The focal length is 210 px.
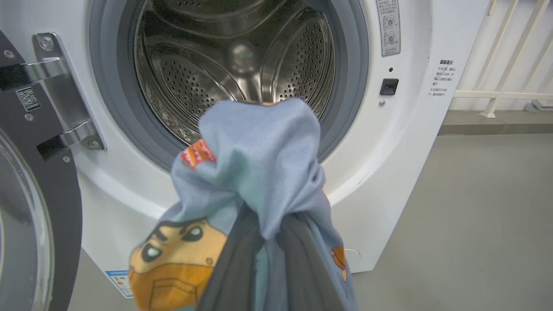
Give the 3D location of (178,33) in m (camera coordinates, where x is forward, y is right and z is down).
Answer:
(0.491, -0.231, -0.275)

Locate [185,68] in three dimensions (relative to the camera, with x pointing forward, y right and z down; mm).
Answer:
(522, -224, -205)

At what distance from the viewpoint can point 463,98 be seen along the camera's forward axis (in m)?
1.285

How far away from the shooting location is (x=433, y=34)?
9.33 inches

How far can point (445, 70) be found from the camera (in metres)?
0.261

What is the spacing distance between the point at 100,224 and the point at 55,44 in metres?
0.252

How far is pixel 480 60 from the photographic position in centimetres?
110.2

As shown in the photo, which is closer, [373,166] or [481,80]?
[373,166]

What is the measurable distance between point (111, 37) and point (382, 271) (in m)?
0.675

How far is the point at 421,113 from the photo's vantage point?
0.289 m

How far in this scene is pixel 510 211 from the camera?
690 mm

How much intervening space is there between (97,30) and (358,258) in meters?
0.577

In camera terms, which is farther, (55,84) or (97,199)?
(97,199)

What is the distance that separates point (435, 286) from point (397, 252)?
0.343ft

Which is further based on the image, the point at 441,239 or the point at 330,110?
the point at 441,239

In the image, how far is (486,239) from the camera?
1.958ft

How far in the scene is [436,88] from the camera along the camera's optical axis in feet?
0.892
